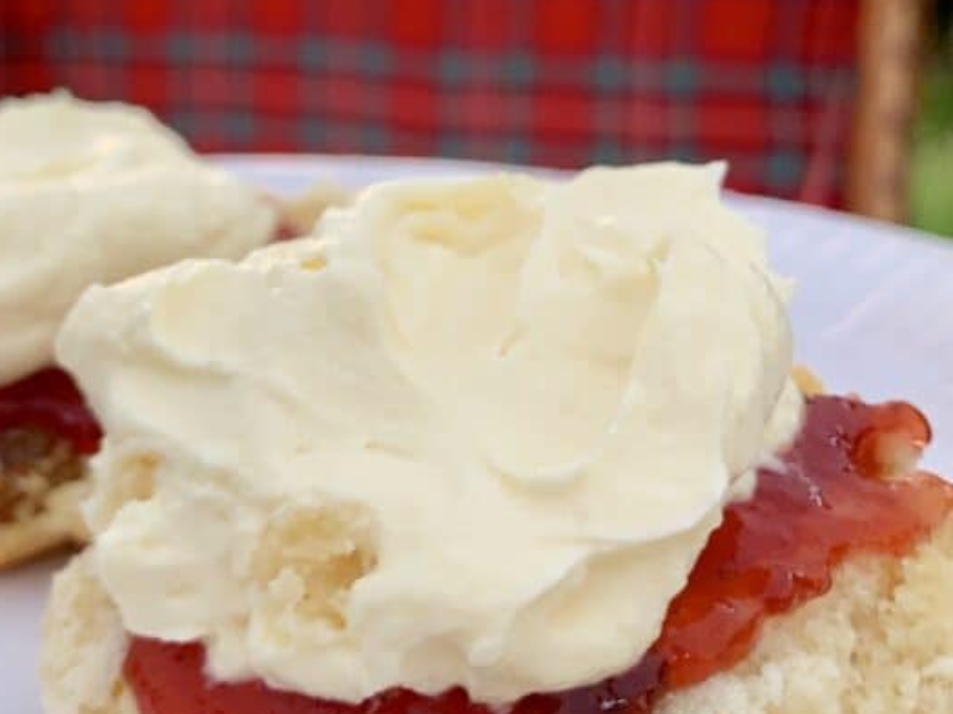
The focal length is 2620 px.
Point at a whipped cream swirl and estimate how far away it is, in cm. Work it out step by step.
Position in the image: (436, 432)
Edge pixels: (92, 520), (786, 339)
Apparent size = sqrt((786 - 92)^2 + (520 - 339)^2) = 717 px
True size: about 4.8 cm
Distance from the camera = focal length * true size / apparent size = 2620 * 4.8 / 717 = 17.5 cm
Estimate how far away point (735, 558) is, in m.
0.177
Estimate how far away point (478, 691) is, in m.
0.168
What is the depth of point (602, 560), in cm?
16.8
